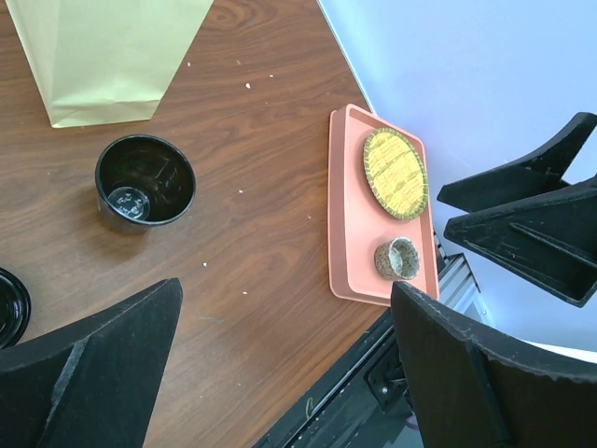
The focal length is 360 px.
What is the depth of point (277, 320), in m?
0.498
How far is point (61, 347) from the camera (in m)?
0.078
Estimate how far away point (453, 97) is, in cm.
69.1
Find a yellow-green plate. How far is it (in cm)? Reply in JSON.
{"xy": [395, 173], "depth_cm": 69.4}
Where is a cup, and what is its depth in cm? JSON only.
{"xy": [145, 182], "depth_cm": 40.4}
